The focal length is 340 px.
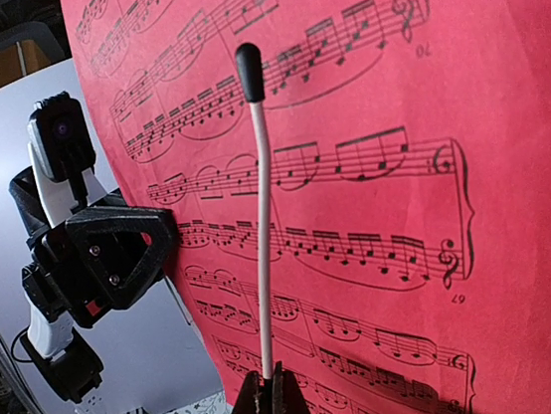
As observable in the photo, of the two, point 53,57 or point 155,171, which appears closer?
point 155,171

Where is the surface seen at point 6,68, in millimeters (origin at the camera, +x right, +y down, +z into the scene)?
(-1969, -1031, 1798)

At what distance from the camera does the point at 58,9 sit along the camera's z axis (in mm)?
2099

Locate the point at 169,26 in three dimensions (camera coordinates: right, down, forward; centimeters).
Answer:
(-3.4, -5.8, 9.5)

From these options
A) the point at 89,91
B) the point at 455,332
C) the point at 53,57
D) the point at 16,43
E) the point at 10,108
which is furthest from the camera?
the point at 53,57

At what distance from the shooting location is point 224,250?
136 millimetres

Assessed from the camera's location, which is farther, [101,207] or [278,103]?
[101,207]

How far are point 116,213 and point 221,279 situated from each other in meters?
0.071

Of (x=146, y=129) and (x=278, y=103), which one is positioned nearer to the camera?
(x=278, y=103)

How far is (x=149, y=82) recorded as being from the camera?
11.9 cm

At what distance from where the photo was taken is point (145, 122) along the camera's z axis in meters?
0.135

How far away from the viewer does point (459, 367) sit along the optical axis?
0.067 meters

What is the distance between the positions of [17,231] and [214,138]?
802 millimetres

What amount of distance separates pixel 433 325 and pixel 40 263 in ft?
0.699

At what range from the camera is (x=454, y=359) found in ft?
0.217

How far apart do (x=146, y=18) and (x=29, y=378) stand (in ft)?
3.256

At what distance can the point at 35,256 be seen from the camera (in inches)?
6.89

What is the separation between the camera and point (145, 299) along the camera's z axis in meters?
0.795

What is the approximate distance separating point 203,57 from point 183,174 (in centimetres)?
5.4

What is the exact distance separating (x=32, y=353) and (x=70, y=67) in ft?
2.052

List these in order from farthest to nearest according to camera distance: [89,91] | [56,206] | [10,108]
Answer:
[10,108] → [56,206] → [89,91]

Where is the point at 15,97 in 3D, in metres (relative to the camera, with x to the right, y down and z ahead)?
(-0.612, -0.262, 0.607)

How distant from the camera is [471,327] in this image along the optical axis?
0.060 m
